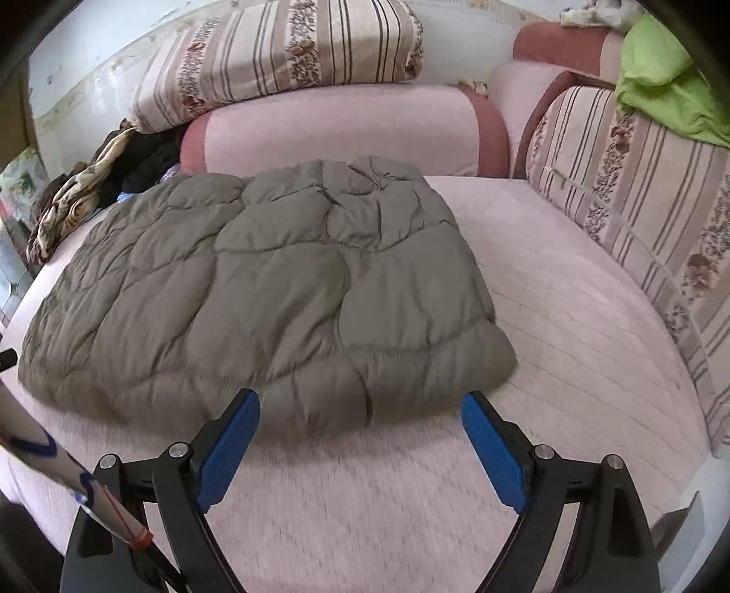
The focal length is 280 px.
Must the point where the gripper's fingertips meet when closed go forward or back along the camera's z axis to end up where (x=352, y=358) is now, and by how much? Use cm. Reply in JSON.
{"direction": "forward", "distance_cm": 2.5}

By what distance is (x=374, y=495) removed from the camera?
0.162 m

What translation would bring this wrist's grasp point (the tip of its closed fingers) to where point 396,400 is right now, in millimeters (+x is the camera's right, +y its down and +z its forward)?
(19, 12, 25)

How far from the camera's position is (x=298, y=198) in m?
0.245

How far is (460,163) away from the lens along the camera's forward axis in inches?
21.32

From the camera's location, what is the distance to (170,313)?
6.17 inches

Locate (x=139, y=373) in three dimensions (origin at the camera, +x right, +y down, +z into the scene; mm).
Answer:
(-144, 38, 138)

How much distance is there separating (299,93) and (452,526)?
0.749 meters

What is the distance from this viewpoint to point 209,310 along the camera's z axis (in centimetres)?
16.2

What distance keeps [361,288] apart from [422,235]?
7.6 centimetres

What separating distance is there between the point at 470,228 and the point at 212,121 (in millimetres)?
610

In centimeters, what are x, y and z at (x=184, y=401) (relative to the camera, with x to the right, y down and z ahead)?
(-10.7, 5.2, 14.0)

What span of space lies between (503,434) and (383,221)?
198 millimetres

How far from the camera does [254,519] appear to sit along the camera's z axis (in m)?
0.146

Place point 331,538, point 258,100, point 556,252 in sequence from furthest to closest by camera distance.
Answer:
1. point 258,100
2. point 556,252
3. point 331,538

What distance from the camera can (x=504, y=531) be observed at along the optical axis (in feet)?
0.442

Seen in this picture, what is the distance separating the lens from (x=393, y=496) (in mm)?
161

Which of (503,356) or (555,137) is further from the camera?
(555,137)

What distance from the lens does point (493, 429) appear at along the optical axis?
3.15 inches

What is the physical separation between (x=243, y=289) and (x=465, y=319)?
0.471ft

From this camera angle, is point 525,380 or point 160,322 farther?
point 525,380

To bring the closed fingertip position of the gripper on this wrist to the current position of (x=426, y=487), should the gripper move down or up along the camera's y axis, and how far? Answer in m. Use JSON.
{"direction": "down", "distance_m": 0.083}

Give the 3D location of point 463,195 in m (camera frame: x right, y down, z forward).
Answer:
(0.193, -0.227, 0.473)

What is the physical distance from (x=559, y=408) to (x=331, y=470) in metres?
0.197

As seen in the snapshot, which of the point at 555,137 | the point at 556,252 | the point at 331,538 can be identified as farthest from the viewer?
the point at 555,137

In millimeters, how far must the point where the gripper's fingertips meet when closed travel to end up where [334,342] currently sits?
40
